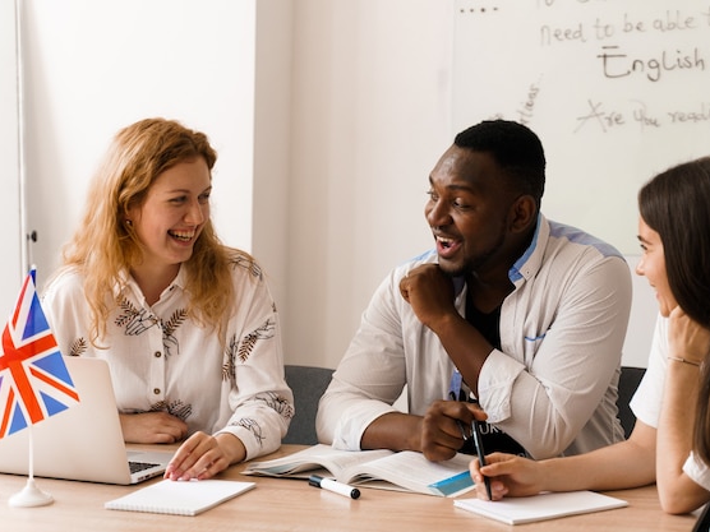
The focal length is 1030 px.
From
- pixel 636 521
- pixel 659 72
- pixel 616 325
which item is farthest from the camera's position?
pixel 659 72

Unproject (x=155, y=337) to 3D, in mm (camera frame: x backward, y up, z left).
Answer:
(-2305, -159, 444)

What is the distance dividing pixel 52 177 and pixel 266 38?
3.06ft

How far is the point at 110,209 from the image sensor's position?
7.67 ft

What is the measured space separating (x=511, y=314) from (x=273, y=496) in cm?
75

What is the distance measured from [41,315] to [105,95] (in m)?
2.05

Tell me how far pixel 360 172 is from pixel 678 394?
213cm

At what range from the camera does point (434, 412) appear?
6.45ft

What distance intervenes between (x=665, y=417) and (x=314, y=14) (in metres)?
2.39

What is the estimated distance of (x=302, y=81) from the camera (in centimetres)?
374

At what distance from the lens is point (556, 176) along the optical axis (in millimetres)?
3458

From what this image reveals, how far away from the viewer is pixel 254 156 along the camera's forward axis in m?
3.50

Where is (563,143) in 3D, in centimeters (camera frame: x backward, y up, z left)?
(-344, 41, -70)

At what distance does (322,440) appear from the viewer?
228 centimetres

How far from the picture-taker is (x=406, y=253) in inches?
144

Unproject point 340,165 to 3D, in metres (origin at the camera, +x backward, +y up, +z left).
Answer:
(-3.72, 0.36, 0.05)

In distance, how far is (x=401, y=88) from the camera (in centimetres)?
362

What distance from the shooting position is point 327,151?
3731 millimetres

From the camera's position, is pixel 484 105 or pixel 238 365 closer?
pixel 238 365

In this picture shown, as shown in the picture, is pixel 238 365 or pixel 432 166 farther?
pixel 432 166

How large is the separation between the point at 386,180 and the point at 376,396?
55.3 inches

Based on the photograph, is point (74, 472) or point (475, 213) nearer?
point (74, 472)

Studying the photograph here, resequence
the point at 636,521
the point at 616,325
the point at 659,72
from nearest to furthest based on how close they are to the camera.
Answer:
the point at 636,521 < the point at 616,325 < the point at 659,72
